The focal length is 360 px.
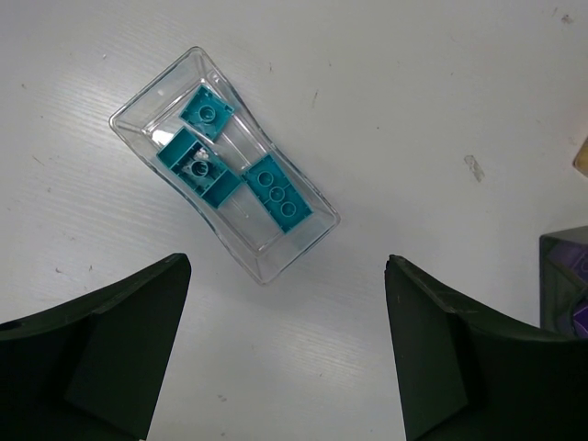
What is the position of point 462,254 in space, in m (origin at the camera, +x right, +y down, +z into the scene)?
(0.174, 0.032, 0.370)

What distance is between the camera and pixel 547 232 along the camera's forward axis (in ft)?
1.26

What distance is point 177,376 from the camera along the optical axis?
33.7cm

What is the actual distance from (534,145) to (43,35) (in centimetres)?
45.1

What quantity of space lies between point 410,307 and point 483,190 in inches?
12.03

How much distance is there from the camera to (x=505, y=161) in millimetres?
362

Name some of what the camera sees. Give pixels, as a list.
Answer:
- clear bin (133, 115)

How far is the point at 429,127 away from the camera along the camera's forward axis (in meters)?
0.34

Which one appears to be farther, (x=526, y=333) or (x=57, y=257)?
(x=57, y=257)

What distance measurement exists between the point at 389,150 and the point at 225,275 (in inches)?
7.50

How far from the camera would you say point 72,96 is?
0.929ft

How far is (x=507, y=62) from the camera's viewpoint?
0.34m

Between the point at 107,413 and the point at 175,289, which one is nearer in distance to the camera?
the point at 107,413

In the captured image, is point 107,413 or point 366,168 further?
point 366,168

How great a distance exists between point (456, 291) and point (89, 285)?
0.31m

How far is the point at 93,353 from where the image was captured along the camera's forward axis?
0.09 meters

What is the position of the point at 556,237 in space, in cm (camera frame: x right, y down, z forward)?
(27.7, 1.4, 37.7)

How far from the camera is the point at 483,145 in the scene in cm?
35.4
